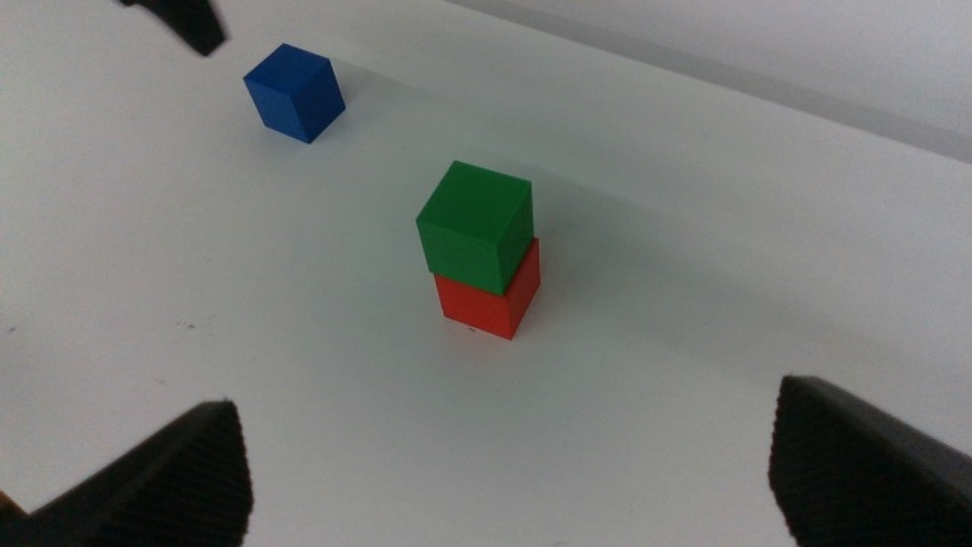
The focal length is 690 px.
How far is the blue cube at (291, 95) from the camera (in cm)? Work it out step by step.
Physical size ≈ 7.5 cm
Edges: (264, 123), (328, 59)
Apparent size = √((328 − 264)² + (123 − 59)²) = 91 px
Depth = focal length × physical size ÷ apparent size = 690 × 7.5 ÷ 91 = 56.9 cm
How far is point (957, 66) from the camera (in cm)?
51.3
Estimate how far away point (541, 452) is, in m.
0.403
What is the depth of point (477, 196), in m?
0.388
